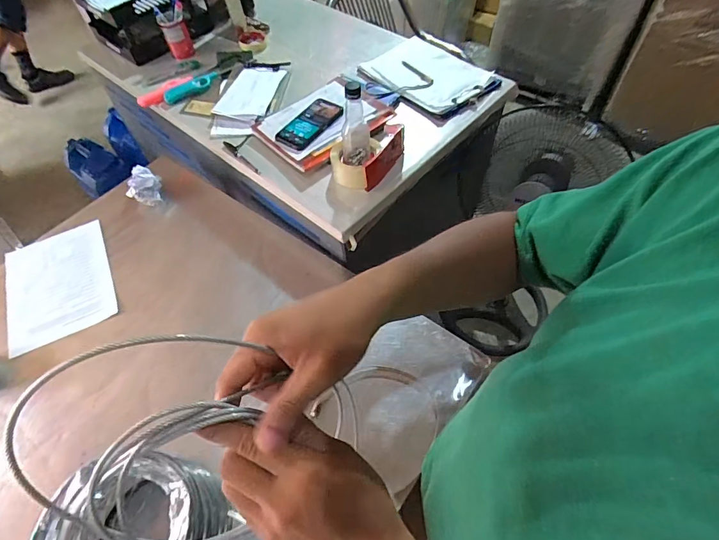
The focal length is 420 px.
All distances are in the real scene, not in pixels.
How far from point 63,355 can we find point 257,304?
0.382 m

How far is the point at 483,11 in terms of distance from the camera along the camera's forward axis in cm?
239.7

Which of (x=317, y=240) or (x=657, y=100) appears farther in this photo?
(x=657, y=100)

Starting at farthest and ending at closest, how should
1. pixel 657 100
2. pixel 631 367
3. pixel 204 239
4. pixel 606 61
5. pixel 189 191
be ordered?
pixel 606 61, pixel 657 100, pixel 189 191, pixel 204 239, pixel 631 367

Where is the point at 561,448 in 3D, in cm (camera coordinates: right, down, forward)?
(13.6, 12.0, 28.1)

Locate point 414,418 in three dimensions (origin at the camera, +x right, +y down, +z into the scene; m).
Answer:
(0.096, 0.256, 0.720)

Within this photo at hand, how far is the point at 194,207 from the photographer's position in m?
1.067

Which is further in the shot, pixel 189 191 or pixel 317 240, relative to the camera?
pixel 189 191

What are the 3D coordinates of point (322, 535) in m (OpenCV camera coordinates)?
(-0.024, 0.173, 0.272)

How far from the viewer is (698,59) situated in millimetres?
1572

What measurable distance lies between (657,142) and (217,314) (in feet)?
6.329

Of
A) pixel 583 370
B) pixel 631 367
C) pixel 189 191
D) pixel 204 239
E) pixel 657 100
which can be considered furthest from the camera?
pixel 657 100

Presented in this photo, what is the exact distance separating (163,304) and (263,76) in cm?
63.7

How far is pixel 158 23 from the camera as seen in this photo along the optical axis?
3.682ft

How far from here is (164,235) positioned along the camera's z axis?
1019mm

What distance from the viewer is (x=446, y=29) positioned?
240.0 centimetres

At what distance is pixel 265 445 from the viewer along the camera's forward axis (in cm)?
27.0

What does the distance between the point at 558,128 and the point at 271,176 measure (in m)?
0.701

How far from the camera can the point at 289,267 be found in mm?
922

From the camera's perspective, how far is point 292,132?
36.77 inches

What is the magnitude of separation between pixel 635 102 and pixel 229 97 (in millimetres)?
1684

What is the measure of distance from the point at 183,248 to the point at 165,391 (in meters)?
0.340

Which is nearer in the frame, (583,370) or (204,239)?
(583,370)
